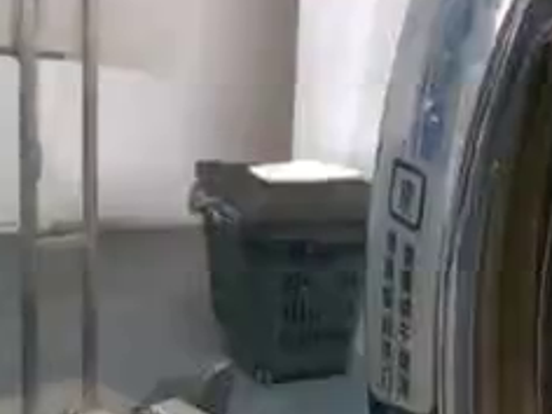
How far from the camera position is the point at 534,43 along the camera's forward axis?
0.725 feet

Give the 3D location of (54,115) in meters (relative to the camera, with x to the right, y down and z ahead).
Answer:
(-0.818, -0.345, 2.986)

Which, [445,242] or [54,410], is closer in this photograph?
[445,242]

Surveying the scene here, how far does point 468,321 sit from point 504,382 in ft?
0.085

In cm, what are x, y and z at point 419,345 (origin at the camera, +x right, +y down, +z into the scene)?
(5.0, 4.8, 26.1)

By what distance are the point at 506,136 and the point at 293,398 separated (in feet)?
4.492

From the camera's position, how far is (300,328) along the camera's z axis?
5.306 ft

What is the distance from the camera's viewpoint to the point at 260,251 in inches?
61.97

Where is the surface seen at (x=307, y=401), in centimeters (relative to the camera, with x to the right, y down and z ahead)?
(6.8, 38.4, 152.8)

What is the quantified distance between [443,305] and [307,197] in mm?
1350

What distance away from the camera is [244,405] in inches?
59.68

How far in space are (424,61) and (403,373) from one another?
4.35 inches

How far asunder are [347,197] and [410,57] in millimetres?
1362

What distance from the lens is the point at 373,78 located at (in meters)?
1.707

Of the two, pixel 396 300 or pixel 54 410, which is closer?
pixel 396 300

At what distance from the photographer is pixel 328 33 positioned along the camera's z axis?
1.863 m

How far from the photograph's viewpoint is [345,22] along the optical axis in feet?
5.891

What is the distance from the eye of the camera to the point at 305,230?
5.158 feet

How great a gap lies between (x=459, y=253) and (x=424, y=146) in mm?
38

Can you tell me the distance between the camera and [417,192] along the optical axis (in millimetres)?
259
